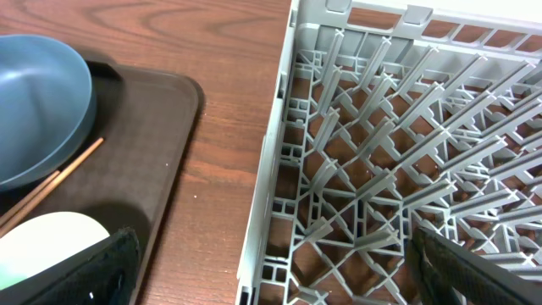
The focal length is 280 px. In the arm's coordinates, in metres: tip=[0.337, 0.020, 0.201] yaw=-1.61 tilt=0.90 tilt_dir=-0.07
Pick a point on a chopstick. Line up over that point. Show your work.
Chopstick: at (44, 189)
Spot straight below the gripper: (262, 273)
Error right in the picture ≈ -0.243 m
Error up in the picture ≈ 0.086 m
Picture right, in the arm's axes = (cos(yaw), sin(yaw)) = (cos(-1.61), sin(-1.61)) = (-0.039, -0.999)
Picture up, in the arm's axes = (-sin(yaw), cos(yaw)) = (0.999, -0.039)
Move = error right × picture right + error up × picture up = -0.243 × (-0.039, -0.999) + 0.086 × (0.999, -0.039) = (0.095, 0.239) m
Goal = tip + move = (0.337, 0.020) + (0.095, 0.239) = (0.432, 0.259) m
Distance to move = √(0.095² + 0.239²) = 0.257 m
Lined up before the move (within 0.02 m)? 0.257 ≥ 0.02, so no
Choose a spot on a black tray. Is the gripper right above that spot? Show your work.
Black tray: at (115, 190)
Spot straight below the gripper: (262, 273)
Error right in the picture ≈ -0.169 m
Error up in the picture ≈ 0.088 m
Picture right, in the arm's axes = (cos(yaw), sin(yaw)) = (cos(-1.61), sin(-1.61)) = (-0.039, -0.999)
Picture up, in the arm's axes = (-sin(yaw), cos(yaw)) = (0.999, -0.039)
Move = error right × picture right + error up × picture up = -0.169 × (-0.039, -0.999) + 0.088 × (0.999, -0.039) = (0.095, 0.165) m
Goal = tip + move = (0.337, 0.020) + (0.095, 0.165) = (0.432, 0.185) m
Distance to move = √(0.095² + 0.165²) = 0.190 m
Lined up (within 0.02 m)? 0.190 ≥ 0.02, so no
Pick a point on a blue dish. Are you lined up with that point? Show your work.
Blue dish: at (47, 101)
Spot straight below the gripper: (262, 273)
Error right in the picture ≈ -0.280 m
Error up in the picture ≈ 0.204 m
Picture right, in the arm's axes = (cos(yaw), sin(yaw)) = (cos(-1.61), sin(-1.61)) = (-0.039, -0.999)
Picture up, in the arm's axes = (-sin(yaw), cos(yaw)) = (0.999, -0.039)
Move = error right × picture right + error up × picture up = -0.280 × (-0.039, -0.999) + 0.204 × (0.999, -0.039) = (0.215, 0.272) m
Goal = tip + move = (0.337, 0.020) + (0.215, 0.272) = (0.552, 0.292) m
Distance to move = √(0.215² + 0.272²) = 0.347 m
Lined up (within 0.02 m)? 0.347 ≥ 0.02, so no
